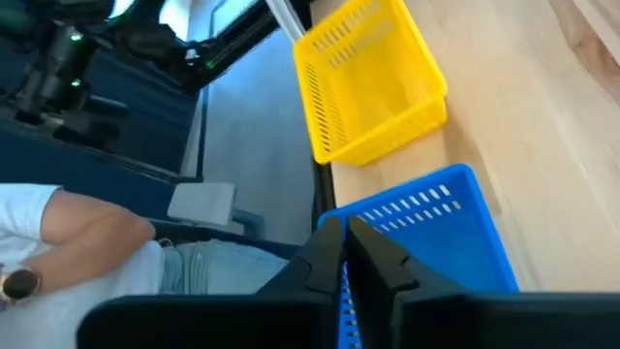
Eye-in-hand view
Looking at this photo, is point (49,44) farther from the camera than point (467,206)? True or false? true
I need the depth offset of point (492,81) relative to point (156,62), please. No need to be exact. -27 cm
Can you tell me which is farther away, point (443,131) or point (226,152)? point (226,152)
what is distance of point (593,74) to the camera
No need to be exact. 21 cm
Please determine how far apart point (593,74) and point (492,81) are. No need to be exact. 6 cm
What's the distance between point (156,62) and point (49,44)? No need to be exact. 14 cm
